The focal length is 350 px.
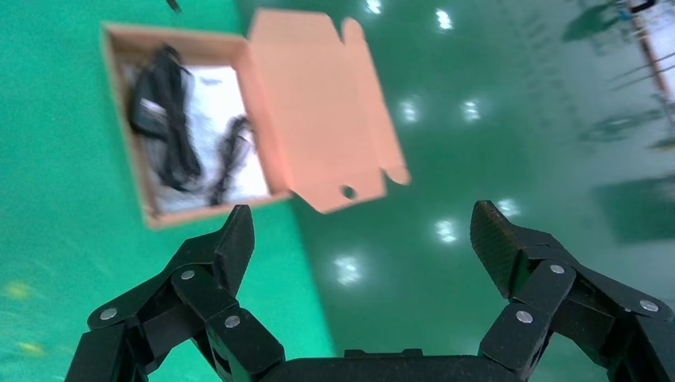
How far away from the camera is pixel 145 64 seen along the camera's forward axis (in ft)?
1.461

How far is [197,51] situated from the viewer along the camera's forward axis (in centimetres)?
48.5

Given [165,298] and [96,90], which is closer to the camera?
[165,298]

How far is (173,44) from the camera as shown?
46.0 centimetres

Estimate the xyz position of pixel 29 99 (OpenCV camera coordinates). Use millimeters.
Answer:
(-339, -104, 376)

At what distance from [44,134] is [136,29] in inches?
6.51

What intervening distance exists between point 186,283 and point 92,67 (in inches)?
17.89

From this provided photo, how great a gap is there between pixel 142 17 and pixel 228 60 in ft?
0.398

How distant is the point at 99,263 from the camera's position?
1.288 feet

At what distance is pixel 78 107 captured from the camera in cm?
40.4

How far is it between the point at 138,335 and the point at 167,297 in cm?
1.3

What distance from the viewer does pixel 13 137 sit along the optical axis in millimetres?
362

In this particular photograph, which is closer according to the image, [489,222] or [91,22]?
[489,222]

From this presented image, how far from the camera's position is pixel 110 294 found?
1.294ft

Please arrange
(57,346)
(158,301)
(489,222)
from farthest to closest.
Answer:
(57,346)
(489,222)
(158,301)

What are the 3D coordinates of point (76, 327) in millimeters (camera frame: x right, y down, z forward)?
(-283, 142, 369)

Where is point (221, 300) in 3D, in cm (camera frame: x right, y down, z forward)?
(-3.0, 2.7, 8.9)

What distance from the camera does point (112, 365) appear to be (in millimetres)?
72

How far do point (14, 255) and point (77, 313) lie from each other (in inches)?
3.32

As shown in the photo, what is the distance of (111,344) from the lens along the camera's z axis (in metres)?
0.077

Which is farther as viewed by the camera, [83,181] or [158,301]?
[83,181]

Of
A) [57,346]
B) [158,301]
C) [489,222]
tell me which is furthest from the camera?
[57,346]

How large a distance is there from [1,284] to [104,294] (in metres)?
0.087
